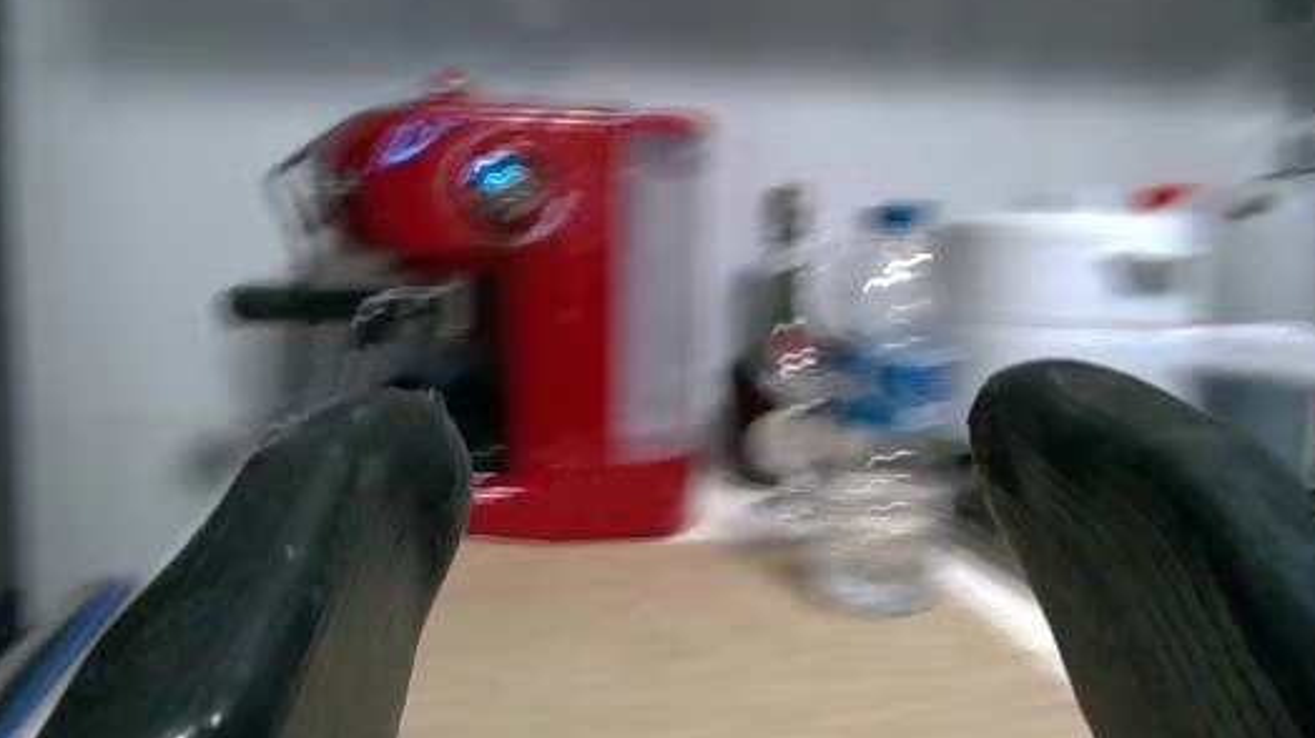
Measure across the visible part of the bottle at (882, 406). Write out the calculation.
True span ≈ 5.5 cm
Opposite edges: (834, 401), (944, 414)
Span in pixels = sqrt((944 - 834)^2 + (414 - 401)^2) = 111 px
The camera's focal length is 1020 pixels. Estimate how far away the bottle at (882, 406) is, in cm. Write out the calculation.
Depth = focal length * true span / span in pixels = 1020 * 5.5 / 111 = 50.5 cm
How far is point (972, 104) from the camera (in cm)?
91.4
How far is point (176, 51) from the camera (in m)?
0.817
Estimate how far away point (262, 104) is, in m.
0.826
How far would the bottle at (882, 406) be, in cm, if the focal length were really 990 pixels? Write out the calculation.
Depth = focal length * true span / span in pixels = 990 * 5.5 / 111 = 49.1 cm
